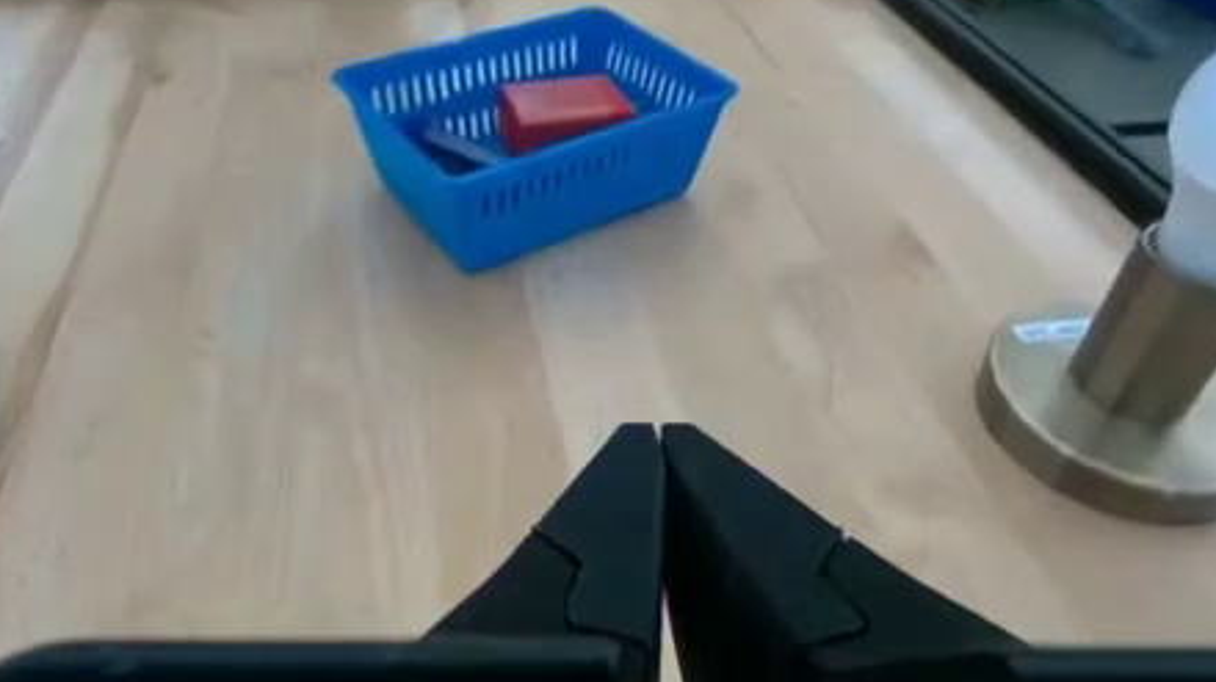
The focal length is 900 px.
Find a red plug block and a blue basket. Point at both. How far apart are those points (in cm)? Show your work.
Red plug block: pixel (554, 109), depth ~ 40.4 cm
Blue basket: pixel (537, 200), depth ~ 37.3 cm
Difference in the image plane ~ 4.5 cm
Depth difference = 40.4 - 37.3 = 3.1 cm
Total distance = sqrt(difference in the image plane**2 + depth difference**2) = sqrt(4.5**2 + 3.1**2) = 5.5 cm
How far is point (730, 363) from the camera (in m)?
0.349
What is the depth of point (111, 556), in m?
0.274
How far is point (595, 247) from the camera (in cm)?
40.3
